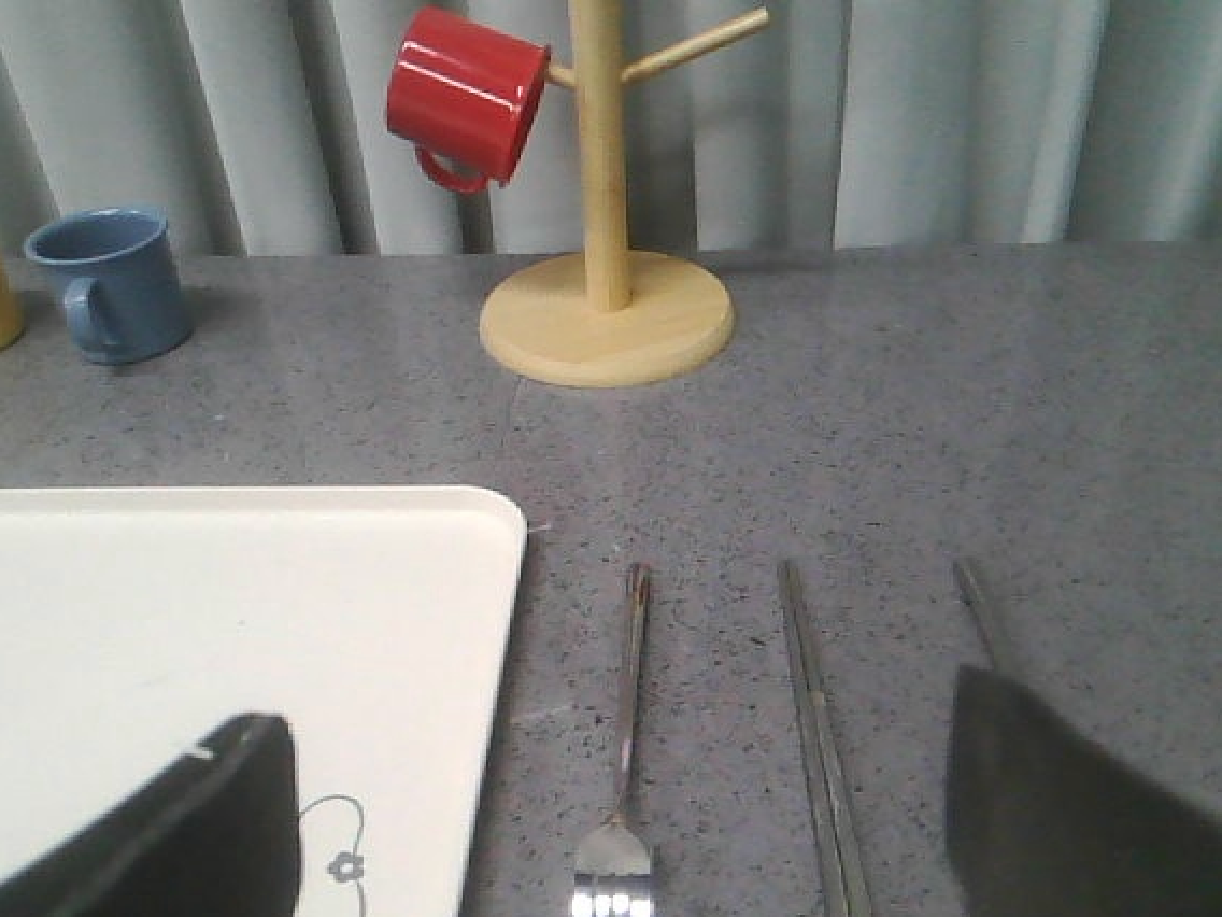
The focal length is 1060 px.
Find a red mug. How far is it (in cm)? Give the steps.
Pixel: (465, 91)
Edge pixels: (391, 79), (528, 128)
Span in the image = sqrt((528 - 391)^2 + (128 - 79)^2) = 145 px
Real span ≈ 7.1 cm
Depth = focal length * real span / span in the image = 1060 * 7.1 / 145 = 51.9 cm
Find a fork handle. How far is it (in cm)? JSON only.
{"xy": [637, 582], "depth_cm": 43.9}
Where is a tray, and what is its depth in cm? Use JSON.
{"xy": [106, 623], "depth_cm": 43.2}
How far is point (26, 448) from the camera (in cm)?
54.0
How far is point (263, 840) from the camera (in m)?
0.10
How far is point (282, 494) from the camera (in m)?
0.48
